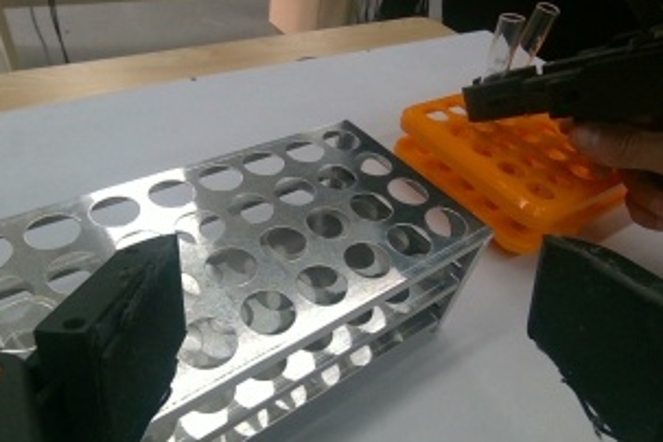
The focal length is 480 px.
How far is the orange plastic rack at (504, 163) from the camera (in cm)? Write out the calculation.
Real span ≈ 12.9 cm
Edge pixels: (434, 101), (579, 227)
Span in pixels = √((579 - 434)² + (227 - 101)²) = 192 px
Depth = focal length × real span / span in pixels = 480 × 12.9 / 192 = 32.2 cm
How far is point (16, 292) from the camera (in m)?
0.152
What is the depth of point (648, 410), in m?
0.069
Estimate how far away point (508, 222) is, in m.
0.295
